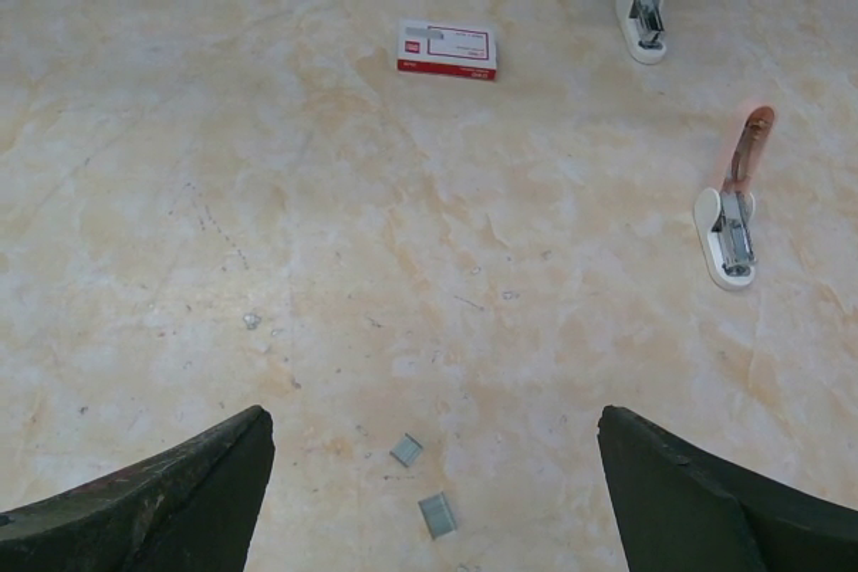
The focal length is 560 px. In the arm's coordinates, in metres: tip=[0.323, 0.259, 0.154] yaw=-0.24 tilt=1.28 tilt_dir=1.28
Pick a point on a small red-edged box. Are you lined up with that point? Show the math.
Small red-edged box: at (443, 48)
Spot straight below the gripper: (394, 496)
Gap right in the image ≈ 0.018 m
Gap up in the image ≈ 0.296 m
Image right, in the arm's axes = (cos(yaw), sin(yaw)) = (cos(-0.24), sin(-0.24)) = (0.971, -0.238)
Image up, in the arm's axes = (-sin(yaw), cos(yaw)) = (0.238, 0.971)
Move = gap right × image right + gap up × image up = 0.018 × (0.971, -0.238) + 0.296 × (0.238, 0.971) = (0.088, 0.283) m
Target = tip + move = (0.323, 0.259) + (0.088, 0.283) = (0.411, 0.542) m
Length of the move = √(0.088² + 0.283²) = 0.296 m
Lined up (within 0.02 m)? 0.296 ≥ 0.02, so no
